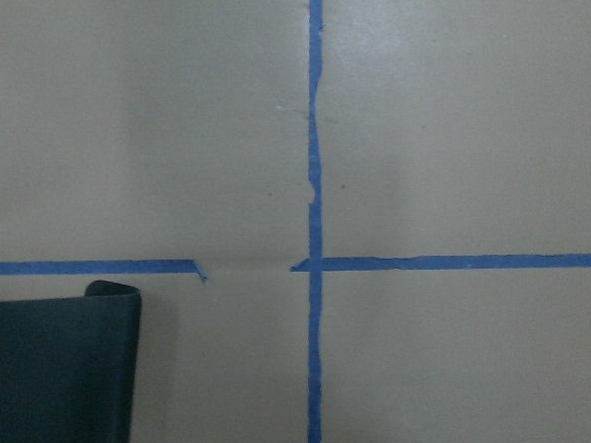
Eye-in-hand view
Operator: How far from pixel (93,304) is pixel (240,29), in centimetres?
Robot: 23.0 centimetres
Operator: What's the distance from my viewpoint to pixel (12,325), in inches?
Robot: 13.6 inches
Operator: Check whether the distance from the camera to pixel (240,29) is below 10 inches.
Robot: No
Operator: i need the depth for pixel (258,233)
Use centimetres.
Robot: 34.5 centimetres
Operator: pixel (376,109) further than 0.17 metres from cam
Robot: Yes
